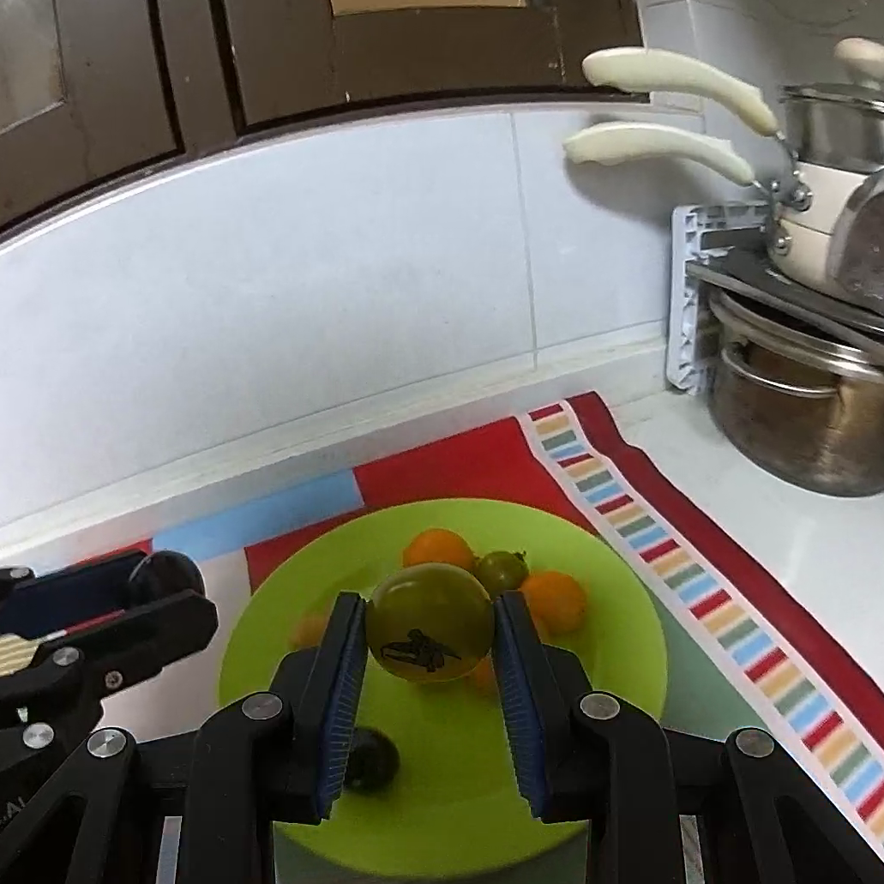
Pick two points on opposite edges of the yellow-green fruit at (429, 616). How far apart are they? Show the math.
Physical size ≈ 2.7 cm
Endpoints: (429, 563), (429, 682)
Size in the image = 682 − 563 = 119 px
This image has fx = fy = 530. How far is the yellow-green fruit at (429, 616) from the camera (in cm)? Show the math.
Depth = focal length × physical size ÷ size in the image = 530 × 2.7 ÷ 119 = 12.0 cm
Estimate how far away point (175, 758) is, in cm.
6.9
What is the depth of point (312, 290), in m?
0.32
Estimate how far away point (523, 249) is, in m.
0.35
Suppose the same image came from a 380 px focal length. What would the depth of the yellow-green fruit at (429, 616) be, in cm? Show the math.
Depth = focal length × physical size ÷ size in the image = 380 × 2.7 ÷ 119 = 8.6 cm
